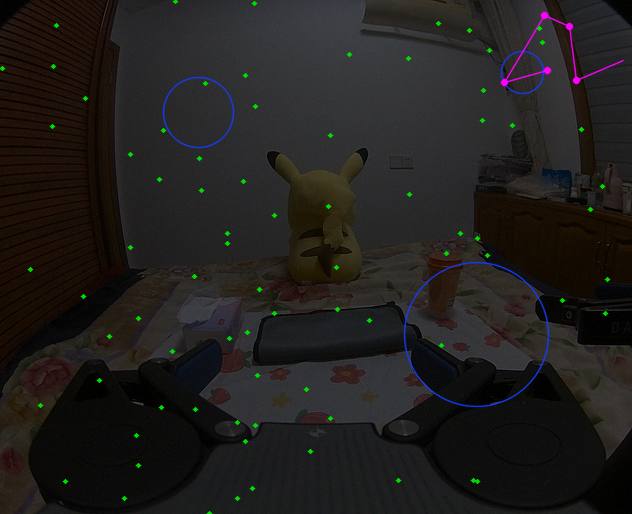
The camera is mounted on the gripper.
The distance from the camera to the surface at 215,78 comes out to 153.2cm.
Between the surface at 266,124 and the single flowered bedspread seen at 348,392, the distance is 173.3cm.
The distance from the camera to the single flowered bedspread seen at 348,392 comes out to 40.4cm.
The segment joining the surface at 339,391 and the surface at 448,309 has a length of 33.2cm.
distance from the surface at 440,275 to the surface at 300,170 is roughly 142.9cm
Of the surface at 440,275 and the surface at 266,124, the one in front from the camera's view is the surface at 440,275.
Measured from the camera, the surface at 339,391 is 40.7cm away.
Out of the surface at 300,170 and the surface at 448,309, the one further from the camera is the surface at 300,170.
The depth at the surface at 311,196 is 83.3cm.
